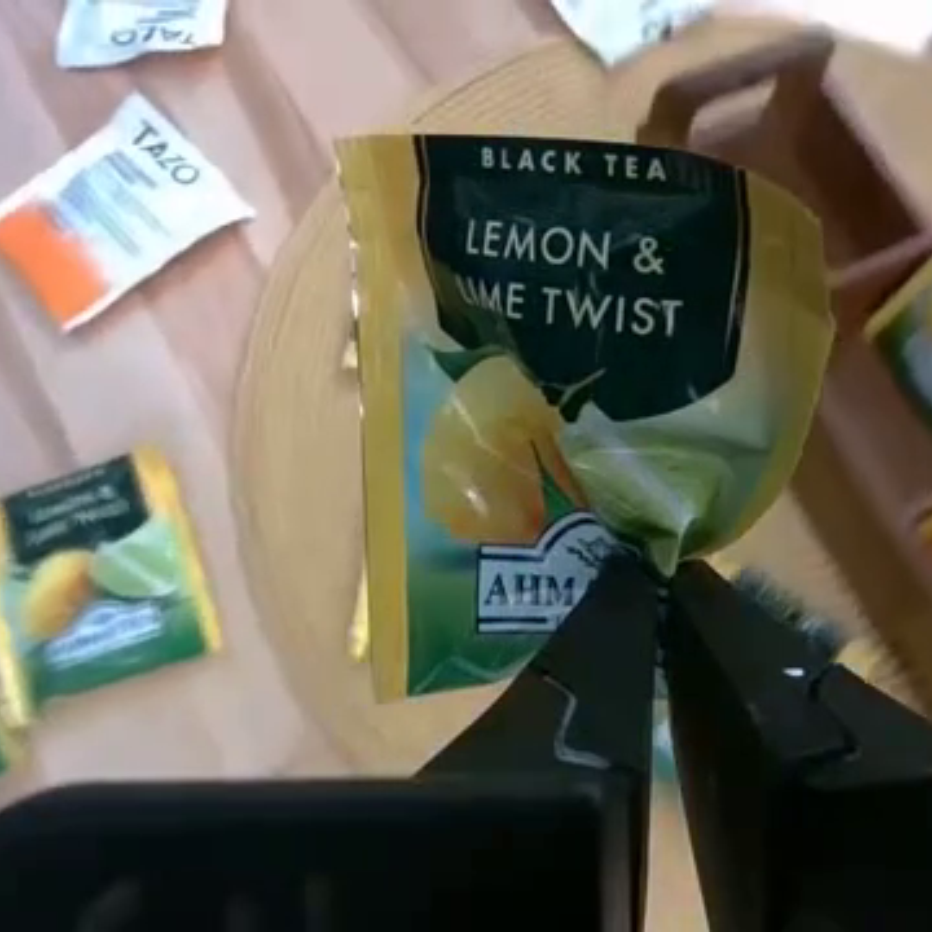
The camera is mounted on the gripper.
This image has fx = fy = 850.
If the white-and-orange sachet at <110, 208> and the green-and-yellow sachet at <573, 389> were slid sideways until both sat on one line of sight from the camera, which would be hidden behind the other, the white-and-orange sachet at <110, 208> or the green-and-yellow sachet at <573, 389>?
A: the green-and-yellow sachet
B: the white-and-orange sachet
B
Moving the center of a region of interest from the green-and-yellow sachet at <573, 389> over to the white-and-orange sachet at <110, 208>, is the horizontal move to the left or right?
A: left
B: right
A
Turn the picture a full 360 degrees. Is the green-and-yellow sachet at <573, 389> now to the left or right of the white-and-orange sachet at <110, 208>?
A: right
B: left
A
With y measured downward from the top of the image, whose center has the higher y number, the green-and-yellow sachet at <573, 389> or the white-and-orange sachet at <110, 208>?
A: the white-and-orange sachet
B: the green-and-yellow sachet
B
Cutting away the image from the top down, is the green-and-yellow sachet at <573, 389> gone before the white-and-orange sachet at <110, 208>?
A: no
B: yes
A
The tray at <886, 539> would fall on which page of a book spread, right or left, if the image is printed mirrored?
A: left
B: right
A
